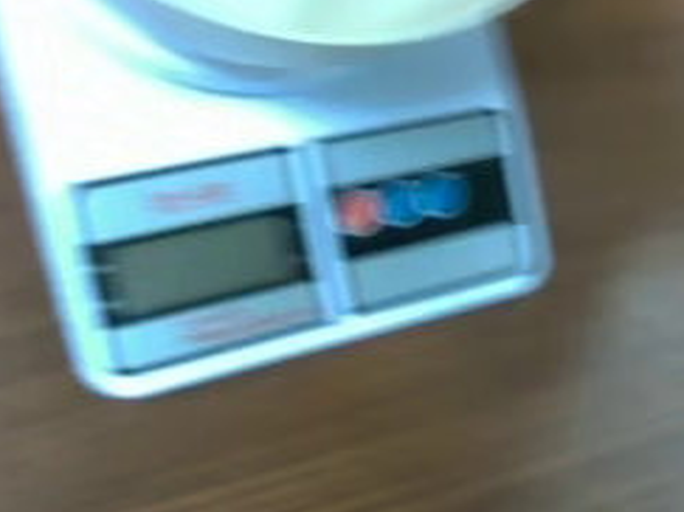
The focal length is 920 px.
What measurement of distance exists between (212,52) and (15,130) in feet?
0.271

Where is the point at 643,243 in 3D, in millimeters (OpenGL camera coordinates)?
(115, 5, -339)

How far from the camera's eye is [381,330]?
288 millimetres

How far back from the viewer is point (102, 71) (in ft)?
0.868

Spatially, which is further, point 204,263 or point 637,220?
point 637,220

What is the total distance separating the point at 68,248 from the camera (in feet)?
0.851

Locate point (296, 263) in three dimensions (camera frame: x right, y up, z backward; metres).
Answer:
(-0.013, -0.002, -0.279)

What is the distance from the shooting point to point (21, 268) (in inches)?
10.82

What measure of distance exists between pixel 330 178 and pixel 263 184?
0.069 ft

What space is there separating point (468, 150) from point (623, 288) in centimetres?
8.7

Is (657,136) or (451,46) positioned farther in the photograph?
(657,136)

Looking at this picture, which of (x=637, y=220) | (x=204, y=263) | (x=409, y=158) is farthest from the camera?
(x=637, y=220)

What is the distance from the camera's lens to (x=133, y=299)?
26.4cm

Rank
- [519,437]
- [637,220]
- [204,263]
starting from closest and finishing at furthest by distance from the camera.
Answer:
[204,263]
[519,437]
[637,220]

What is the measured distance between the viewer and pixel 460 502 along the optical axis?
1.000ft

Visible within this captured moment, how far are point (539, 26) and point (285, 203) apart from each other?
0.127m

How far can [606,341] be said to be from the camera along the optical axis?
329 mm

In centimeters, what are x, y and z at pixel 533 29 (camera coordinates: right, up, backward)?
(7.1, 8.3, -33.6)

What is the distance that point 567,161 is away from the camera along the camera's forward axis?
0.334m

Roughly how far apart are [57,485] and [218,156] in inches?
4.20

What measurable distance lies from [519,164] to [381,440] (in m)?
0.102

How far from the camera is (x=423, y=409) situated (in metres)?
0.305

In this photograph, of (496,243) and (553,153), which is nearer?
(496,243)
